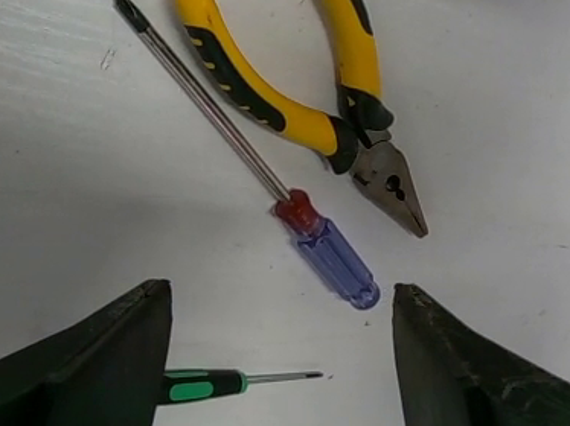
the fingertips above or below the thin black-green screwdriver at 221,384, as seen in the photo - above
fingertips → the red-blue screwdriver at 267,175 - 4 inches
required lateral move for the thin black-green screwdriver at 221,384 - left
